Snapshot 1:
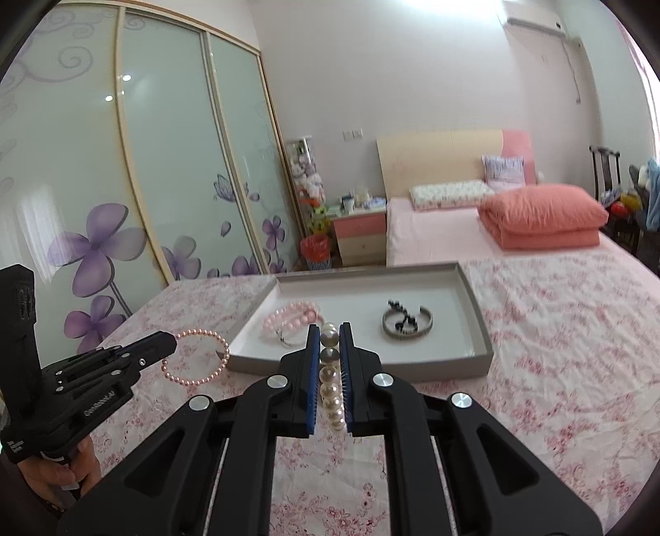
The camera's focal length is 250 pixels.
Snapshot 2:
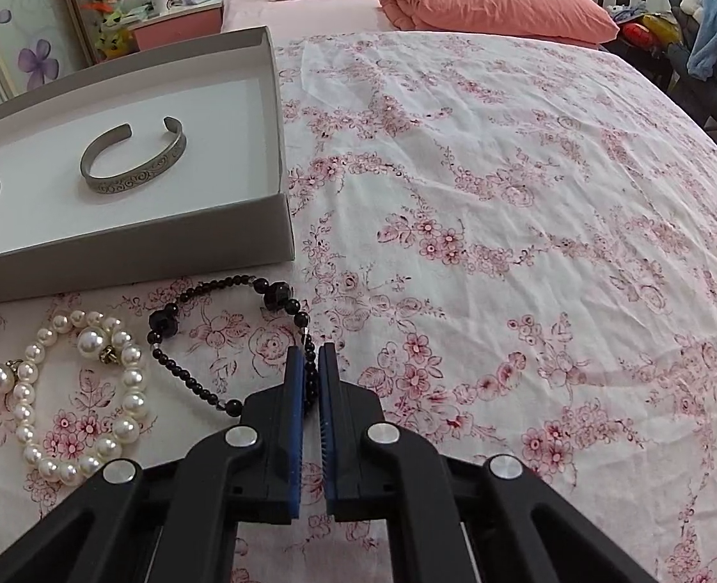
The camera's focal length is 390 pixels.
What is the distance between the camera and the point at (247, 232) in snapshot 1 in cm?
172.4 cm.
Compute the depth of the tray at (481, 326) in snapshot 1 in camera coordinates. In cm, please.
25.0 cm.
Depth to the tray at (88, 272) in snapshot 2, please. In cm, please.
13.3 cm.
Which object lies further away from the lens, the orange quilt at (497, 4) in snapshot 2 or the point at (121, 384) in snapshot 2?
The orange quilt at (497, 4) in snapshot 2.
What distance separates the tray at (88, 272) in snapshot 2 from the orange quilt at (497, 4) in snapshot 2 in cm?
116.3 cm.
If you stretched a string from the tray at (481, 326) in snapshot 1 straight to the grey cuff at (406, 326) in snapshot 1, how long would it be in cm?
10.0 cm.
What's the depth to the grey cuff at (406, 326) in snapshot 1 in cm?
31.7 cm.
